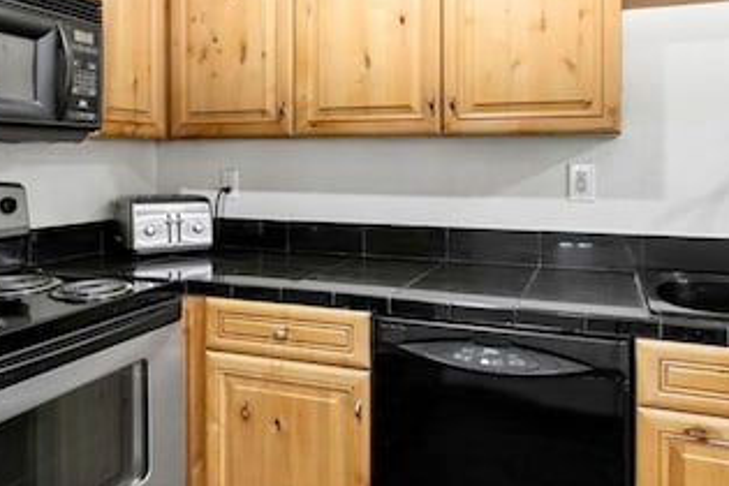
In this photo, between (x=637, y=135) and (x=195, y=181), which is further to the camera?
(x=195, y=181)

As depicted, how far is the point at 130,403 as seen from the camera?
66.8 inches

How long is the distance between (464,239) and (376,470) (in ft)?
2.72

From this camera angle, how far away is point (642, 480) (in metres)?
1.46

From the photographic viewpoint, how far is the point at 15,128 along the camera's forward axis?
1.61 meters

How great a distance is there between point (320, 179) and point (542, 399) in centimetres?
120

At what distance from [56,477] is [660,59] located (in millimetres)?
1999

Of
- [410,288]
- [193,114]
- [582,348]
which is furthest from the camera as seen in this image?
[193,114]

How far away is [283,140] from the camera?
2.41 metres

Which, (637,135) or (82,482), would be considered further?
(637,135)

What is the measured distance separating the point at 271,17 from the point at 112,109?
594 millimetres

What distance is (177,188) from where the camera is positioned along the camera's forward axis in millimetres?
2607

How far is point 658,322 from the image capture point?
4.63 ft

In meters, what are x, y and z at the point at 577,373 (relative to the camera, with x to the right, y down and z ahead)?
(0.48, 0.29, 1.47)

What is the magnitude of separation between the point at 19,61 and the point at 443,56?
45.2 inches

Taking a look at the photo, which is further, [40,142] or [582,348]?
[40,142]

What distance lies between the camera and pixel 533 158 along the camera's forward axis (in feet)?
6.84

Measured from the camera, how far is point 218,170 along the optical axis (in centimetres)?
253

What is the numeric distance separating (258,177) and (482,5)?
1.10m

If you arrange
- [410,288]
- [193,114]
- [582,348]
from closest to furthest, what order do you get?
[582,348], [410,288], [193,114]

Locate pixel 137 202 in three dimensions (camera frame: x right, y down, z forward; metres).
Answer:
(-0.79, -0.15, 2.21)

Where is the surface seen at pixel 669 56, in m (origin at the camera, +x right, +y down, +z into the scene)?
(0.95, -0.58, 1.91)

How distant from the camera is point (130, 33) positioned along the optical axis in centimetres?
205
